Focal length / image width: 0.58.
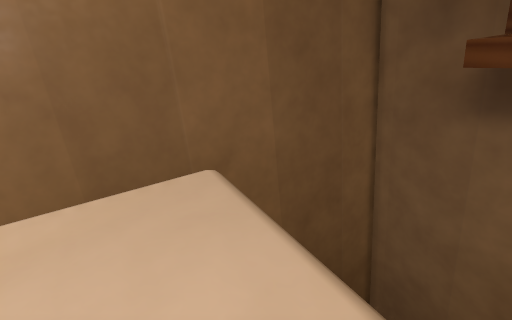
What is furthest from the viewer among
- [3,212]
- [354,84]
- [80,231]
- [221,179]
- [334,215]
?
[334,215]

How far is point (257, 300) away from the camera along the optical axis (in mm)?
184

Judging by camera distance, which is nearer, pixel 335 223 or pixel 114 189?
pixel 114 189

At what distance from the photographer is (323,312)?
0.560 feet

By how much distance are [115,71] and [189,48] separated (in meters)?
0.203

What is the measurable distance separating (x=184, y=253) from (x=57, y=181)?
27.63 inches

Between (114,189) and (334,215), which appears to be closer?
(114,189)

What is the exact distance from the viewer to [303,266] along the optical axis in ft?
0.679

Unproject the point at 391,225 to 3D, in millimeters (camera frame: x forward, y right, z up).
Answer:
(1293, 584, -282)

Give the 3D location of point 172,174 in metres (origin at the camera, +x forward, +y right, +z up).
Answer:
(0.903, -0.251, -0.044)

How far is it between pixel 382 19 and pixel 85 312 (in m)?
1.218

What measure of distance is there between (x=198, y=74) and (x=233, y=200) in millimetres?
635

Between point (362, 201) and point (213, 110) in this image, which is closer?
point (213, 110)

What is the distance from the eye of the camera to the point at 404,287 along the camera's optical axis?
1.315 m

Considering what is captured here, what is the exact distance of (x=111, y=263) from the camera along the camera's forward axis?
23.2cm

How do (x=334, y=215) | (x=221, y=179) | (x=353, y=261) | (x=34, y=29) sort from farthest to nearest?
(x=353, y=261), (x=334, y=215), (x=34, y=29), (x=221, y=179)

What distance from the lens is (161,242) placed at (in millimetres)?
251

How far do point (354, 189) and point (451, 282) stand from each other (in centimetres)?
47.5

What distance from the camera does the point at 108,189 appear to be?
832 mm

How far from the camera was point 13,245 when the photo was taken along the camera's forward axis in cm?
27.1

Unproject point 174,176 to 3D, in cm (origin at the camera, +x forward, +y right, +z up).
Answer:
(90.8, -24.7, -5.0)

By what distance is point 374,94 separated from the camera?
118.9cm

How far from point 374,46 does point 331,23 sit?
0.222 metres
